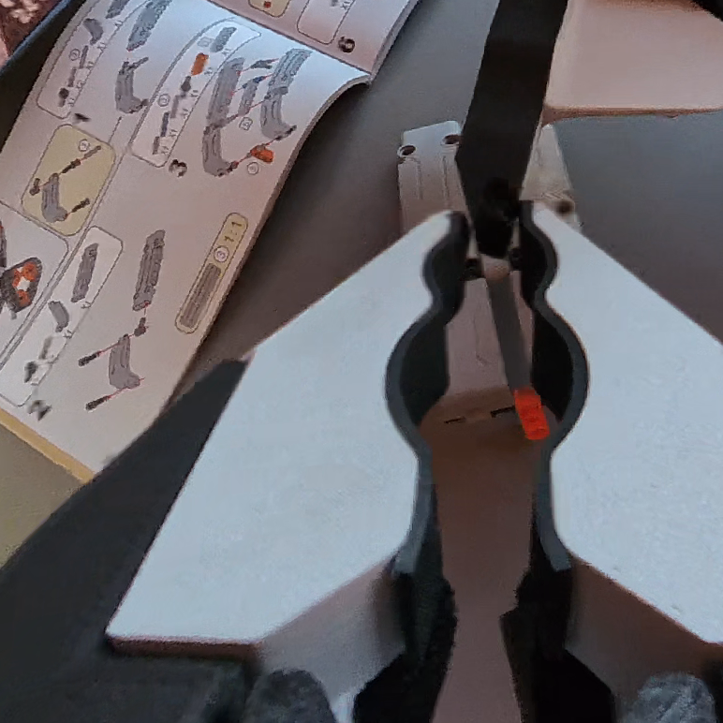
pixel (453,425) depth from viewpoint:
25.3 centimeters.
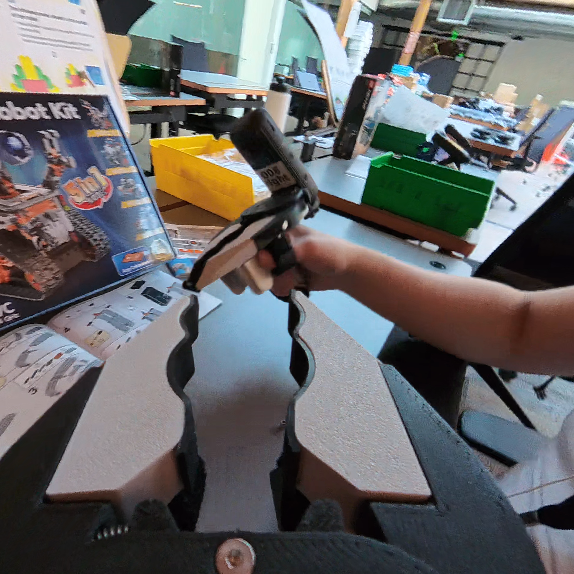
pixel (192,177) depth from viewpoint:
71.9 centimeters.
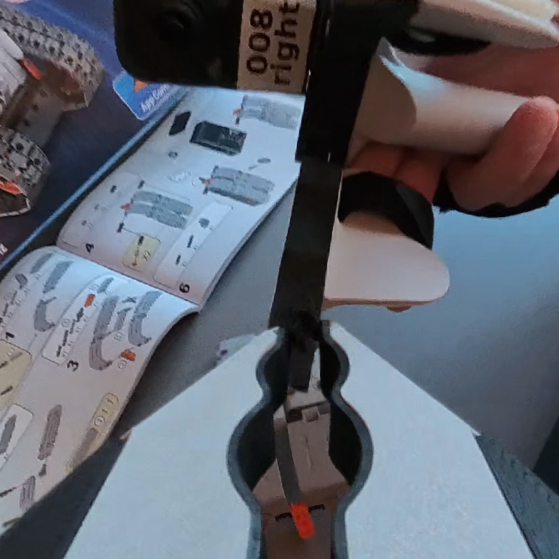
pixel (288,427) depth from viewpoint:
25.1 centimeters.
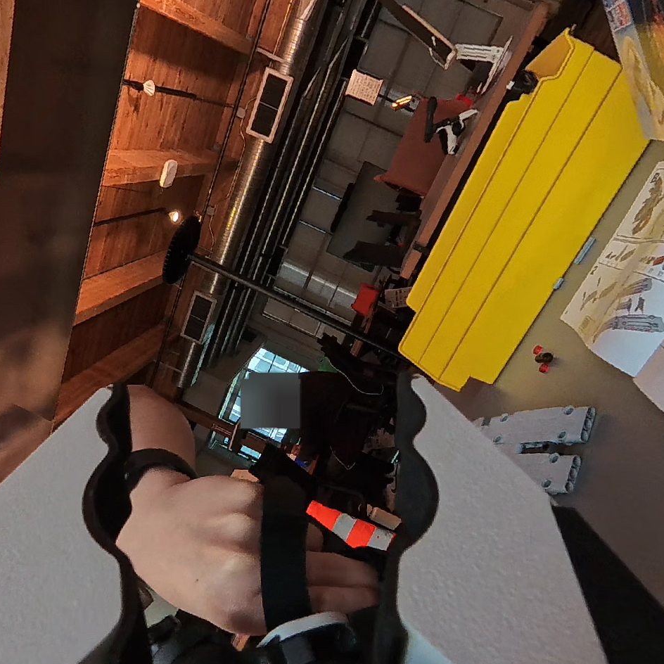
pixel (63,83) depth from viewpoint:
295.2 centimeters.
